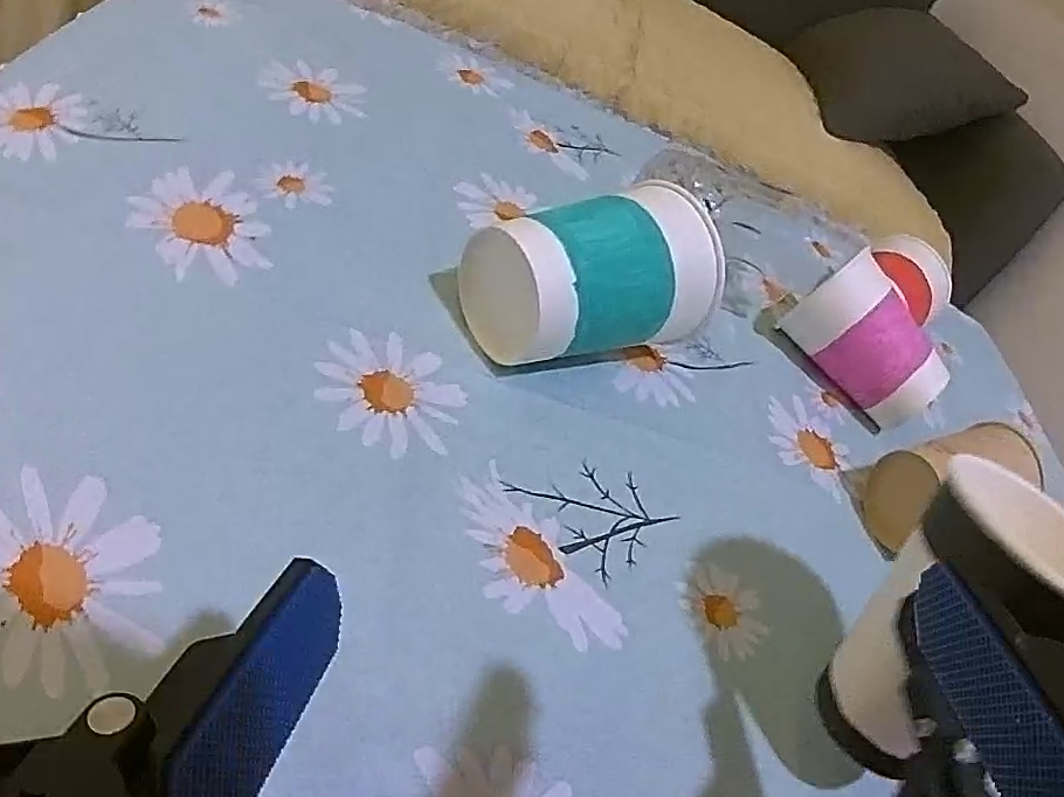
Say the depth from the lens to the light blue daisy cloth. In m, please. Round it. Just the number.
0.19
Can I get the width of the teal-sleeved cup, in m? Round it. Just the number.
0.06
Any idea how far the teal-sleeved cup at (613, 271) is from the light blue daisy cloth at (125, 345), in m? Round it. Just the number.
0.18
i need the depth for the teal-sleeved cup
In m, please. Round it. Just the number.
0.27
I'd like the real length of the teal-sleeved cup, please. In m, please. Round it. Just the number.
0.11
